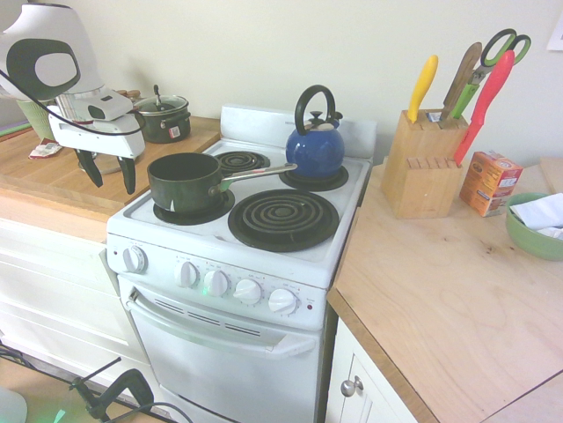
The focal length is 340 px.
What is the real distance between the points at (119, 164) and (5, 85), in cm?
22.2
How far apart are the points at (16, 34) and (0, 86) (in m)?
0.077
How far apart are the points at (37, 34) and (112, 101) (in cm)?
13.7
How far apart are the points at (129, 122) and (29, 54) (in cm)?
17.5
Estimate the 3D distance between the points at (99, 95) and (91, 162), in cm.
16.9
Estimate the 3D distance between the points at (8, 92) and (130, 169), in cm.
23.5
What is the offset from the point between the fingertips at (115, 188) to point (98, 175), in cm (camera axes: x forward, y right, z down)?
0.1, -3.7, -2.7
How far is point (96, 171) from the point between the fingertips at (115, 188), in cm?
5.3
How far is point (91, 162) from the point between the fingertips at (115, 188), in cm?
6.9
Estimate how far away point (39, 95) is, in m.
0.507
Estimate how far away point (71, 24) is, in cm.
54.3
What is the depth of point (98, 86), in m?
0.610
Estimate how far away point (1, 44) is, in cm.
46.9
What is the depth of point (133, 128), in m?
0.630
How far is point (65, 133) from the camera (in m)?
0.672
